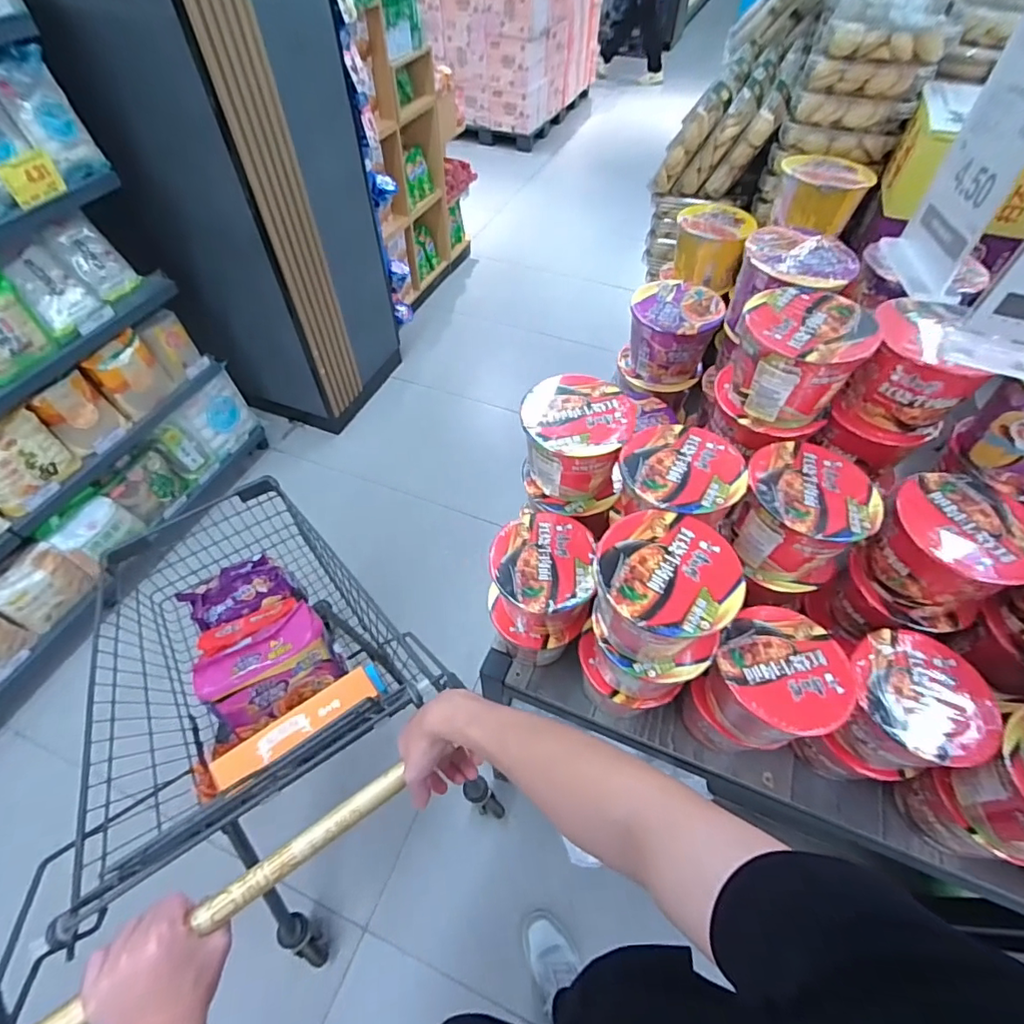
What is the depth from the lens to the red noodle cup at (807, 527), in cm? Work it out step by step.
Edge pixels: (736, 519), (883, 519)
Physical size parallel to the image plane ~ 16.5 cm
Size in the image = 883 - 736 = 147 px
Focal length ~ 510 px
Depth = focal length * physical size / size in the image = 510 * 16.5 / 147 = 57.2 cm
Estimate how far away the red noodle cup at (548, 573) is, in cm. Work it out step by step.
Edge pixels: (544, 512), (544, 636)
Physical size parallel to the image plane ~ 15.6 cm
Size in the image = 636 - 512 = 124 px
Depth = focal length * physical size / size in the image = 510 * 15.6 / 124 = 64.2 cm
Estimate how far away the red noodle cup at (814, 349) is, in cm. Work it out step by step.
Edge pixels: (733, 348), (877, 347)
Physical size parallel to the image plane ~ 16.3 cm
Size in the image = sqrt((877 - 733)**2 + (348 - 347)**2) = 144 px
Depth = focal length * physical size / size in the image = 510 * 16.3 / 144 = 57.7 cm
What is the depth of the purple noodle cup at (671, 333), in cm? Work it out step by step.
Edge pixels: (677, 280), (677, 385)
Physical size parallel to the image plane ~ 15.9 cm
Size in the image = 385 - 280 = 105 px
Depth = focal length * physical size / size in the image = 510 * 15.9 / 105 = 77.2 cm
